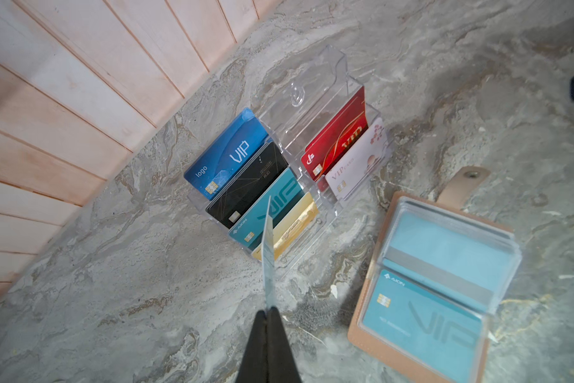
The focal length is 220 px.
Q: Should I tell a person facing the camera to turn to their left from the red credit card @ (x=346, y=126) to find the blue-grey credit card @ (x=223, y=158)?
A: No.
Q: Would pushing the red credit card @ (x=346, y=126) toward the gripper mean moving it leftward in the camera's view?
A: Yes.
